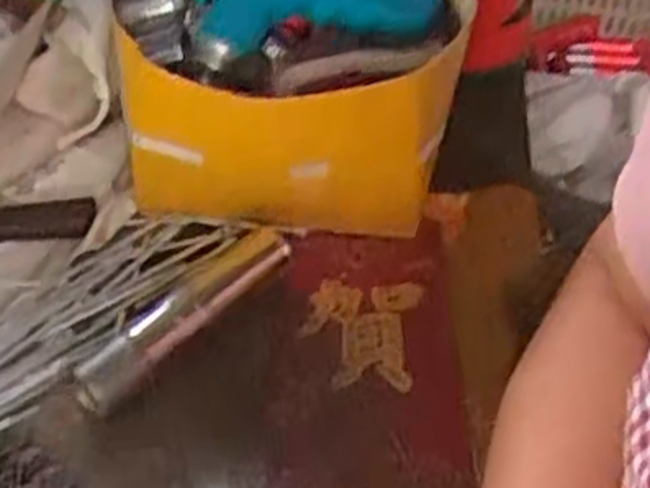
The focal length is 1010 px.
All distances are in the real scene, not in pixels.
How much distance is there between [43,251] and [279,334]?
0.431 ft

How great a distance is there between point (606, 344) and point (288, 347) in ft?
0.50

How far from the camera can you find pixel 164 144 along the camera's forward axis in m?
0.50

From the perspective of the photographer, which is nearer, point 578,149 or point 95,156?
point 95,156

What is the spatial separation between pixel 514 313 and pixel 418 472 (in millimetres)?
105

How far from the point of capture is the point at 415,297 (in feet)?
1.66

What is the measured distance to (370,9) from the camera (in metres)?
0.53

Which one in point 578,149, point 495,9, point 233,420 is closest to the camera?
point 233,420

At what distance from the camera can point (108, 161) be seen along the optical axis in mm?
548

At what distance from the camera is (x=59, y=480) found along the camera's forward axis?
42.5 centimetres

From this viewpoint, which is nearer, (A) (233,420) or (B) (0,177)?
(A) (233,420)

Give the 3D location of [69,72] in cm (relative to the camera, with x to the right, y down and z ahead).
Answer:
(-14.0, -9.4, 54.8)

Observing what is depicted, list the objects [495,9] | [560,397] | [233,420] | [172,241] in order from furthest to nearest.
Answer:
[495,9] → [172,241] → [233,420] → [560,397]

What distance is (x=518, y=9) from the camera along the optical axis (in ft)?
1.99

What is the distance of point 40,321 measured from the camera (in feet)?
1.58

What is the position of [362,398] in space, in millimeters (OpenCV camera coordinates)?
(17, 71, 467)

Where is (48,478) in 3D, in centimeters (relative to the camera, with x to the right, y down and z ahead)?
(-11.7, 9.9, 42.5)

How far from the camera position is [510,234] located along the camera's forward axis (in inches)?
20.96

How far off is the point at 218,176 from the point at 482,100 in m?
0.19

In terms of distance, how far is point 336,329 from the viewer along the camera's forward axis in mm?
489

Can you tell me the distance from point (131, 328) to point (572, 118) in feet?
1.96

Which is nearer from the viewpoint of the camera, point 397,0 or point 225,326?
point 225,326

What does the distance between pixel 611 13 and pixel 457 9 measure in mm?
1036
